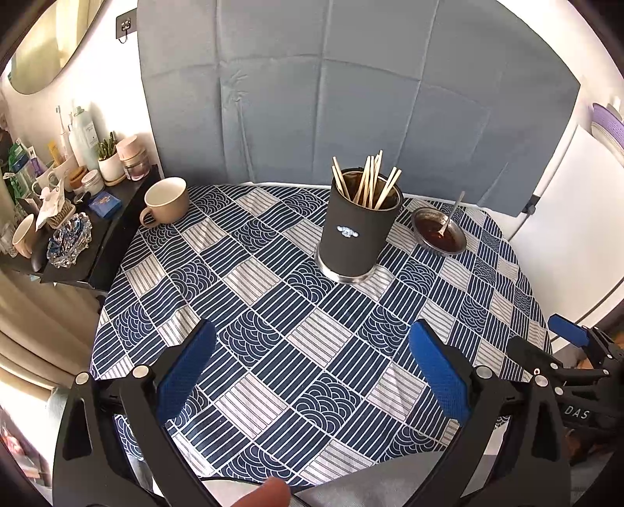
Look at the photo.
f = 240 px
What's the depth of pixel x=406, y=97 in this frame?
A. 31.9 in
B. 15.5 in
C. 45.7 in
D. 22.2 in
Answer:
B
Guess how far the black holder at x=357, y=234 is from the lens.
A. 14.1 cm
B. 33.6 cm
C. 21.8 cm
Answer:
B
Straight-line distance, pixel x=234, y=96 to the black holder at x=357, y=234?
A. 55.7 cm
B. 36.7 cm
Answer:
B
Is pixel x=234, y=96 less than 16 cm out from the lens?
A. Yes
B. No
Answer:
B
